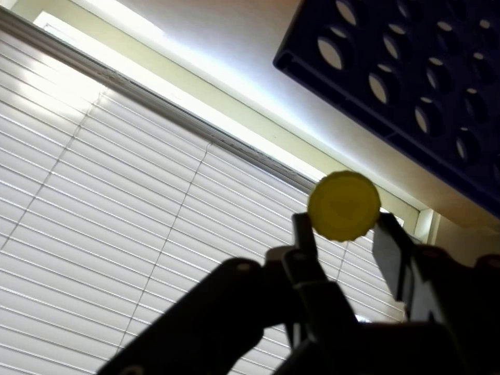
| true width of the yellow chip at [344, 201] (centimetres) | 3.0 |
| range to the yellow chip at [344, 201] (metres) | 0.161 |
